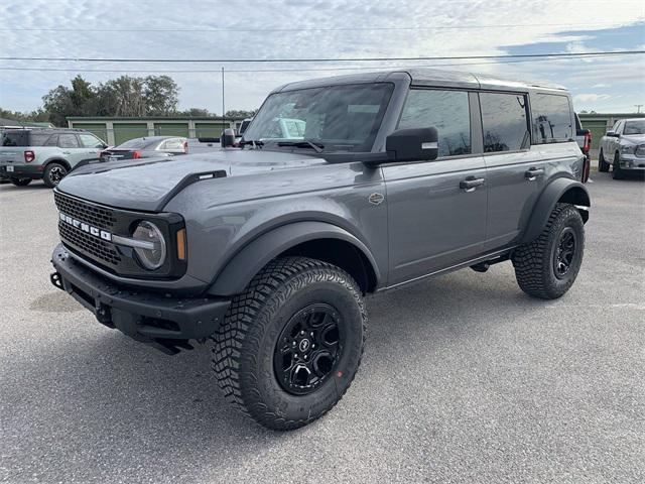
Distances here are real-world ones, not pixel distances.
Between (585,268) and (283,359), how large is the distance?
456cm

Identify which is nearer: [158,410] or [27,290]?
[158,410]

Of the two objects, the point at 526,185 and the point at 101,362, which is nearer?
the point at 101,362

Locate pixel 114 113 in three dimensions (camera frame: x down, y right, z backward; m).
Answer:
(-17.11, -27.72, -66.38)

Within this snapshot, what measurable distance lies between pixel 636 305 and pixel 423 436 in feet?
10.0

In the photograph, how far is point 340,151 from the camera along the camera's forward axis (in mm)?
3174

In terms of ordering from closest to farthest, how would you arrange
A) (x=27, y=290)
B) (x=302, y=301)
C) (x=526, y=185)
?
(x=302, y=301) < (x=526, y=185) < (x=27, y=290)

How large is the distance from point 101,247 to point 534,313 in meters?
3.54

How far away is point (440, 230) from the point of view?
11.3 ft

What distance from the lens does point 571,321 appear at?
417 centimetres

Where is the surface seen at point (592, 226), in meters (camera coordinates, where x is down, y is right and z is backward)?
(-0.26, 4.50, -8.32)

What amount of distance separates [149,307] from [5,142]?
1435cm

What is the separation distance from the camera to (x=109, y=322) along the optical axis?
2.55 metres

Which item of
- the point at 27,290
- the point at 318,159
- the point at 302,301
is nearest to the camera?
the point at 302,301

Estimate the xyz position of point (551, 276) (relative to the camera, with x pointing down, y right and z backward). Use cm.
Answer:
(31, 205, -446)

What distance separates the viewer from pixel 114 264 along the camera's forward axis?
2.56 meters

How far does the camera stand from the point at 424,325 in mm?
4121

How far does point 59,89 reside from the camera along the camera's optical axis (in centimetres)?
7088

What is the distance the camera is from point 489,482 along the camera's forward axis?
88.9 inches

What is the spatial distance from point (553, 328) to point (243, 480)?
2.85 m

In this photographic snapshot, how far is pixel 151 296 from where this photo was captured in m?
2.42

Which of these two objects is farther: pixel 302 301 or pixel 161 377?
pixel 161 377

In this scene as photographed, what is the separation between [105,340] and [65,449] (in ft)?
4.42
